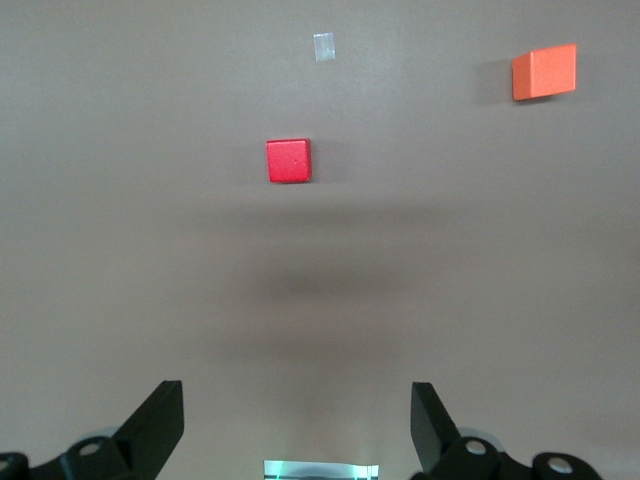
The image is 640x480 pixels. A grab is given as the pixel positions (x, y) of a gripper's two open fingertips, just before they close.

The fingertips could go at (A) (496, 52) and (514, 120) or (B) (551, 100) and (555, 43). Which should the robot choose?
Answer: B

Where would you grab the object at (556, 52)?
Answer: [[535, 43], [542, 105]]

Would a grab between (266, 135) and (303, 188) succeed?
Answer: Yes

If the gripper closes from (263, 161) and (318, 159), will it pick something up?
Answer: Yes

